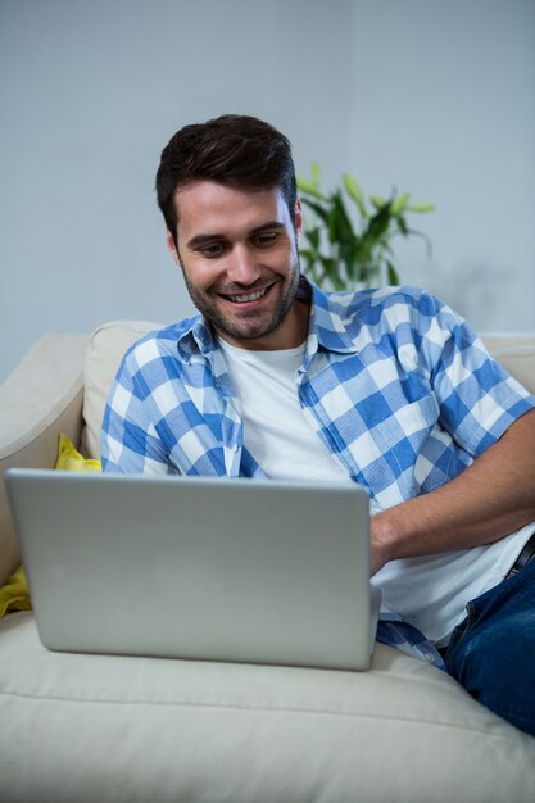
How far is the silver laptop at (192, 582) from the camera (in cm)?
100.1
